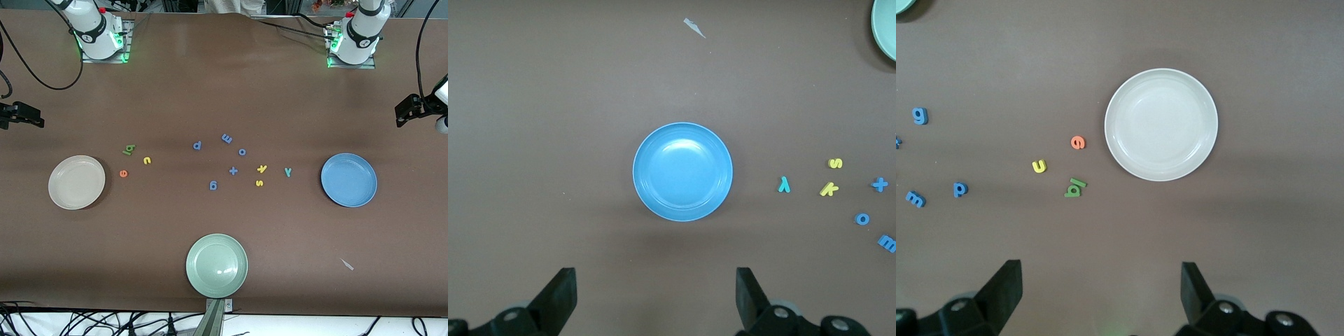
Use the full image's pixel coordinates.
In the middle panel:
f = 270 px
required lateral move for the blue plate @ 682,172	Right
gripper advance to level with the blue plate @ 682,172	393mm
